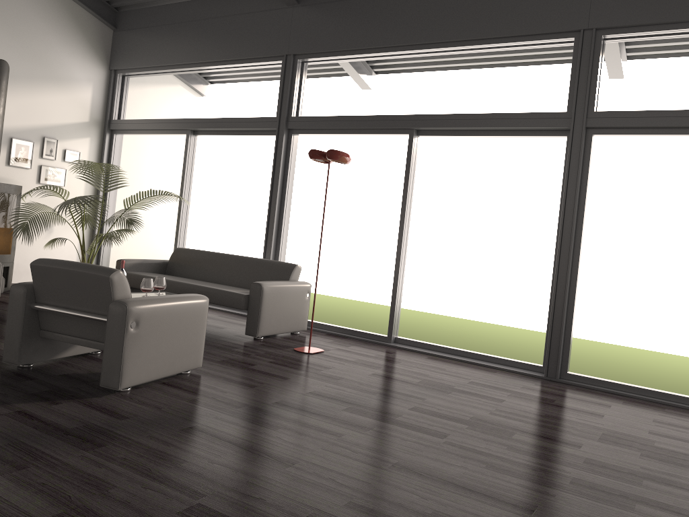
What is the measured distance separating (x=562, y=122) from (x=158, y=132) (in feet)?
17.3

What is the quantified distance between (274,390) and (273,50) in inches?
176

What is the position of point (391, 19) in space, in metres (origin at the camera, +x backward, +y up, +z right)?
(-6.20, 2.25, 0.49)

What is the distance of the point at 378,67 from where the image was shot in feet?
27.3

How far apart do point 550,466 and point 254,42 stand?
5808 mm

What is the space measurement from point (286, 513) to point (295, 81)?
17.8 ft

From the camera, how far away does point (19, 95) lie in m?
7.51

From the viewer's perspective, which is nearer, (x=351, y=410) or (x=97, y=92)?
(x=351, y=410)

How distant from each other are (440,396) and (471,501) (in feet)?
5.58

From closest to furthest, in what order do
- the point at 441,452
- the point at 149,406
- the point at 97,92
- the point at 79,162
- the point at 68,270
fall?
1. the point at 441,452
2. the point at 149,406
3. the point at 68,270
4. the point at 79,162
5. the point at 97,92

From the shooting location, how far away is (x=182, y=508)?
217 centimetres

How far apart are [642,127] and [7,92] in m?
6.64

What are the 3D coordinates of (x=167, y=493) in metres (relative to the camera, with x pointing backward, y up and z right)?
(-2.27, -0.98, -0.67)

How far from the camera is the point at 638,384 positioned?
5.41 m

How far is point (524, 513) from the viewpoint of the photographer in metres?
2.43

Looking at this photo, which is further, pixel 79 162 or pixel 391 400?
pixel 79 162

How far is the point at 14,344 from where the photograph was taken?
3.71m

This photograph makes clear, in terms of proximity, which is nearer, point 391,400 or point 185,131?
point 391,400

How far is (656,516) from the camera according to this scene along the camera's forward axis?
255 centimetres

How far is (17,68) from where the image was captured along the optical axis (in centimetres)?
746

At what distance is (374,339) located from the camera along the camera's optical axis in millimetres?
6184

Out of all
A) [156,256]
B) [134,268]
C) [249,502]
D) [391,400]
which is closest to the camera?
[249,502]

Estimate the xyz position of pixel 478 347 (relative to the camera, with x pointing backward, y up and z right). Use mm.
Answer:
(-6572, -1230, 1480)
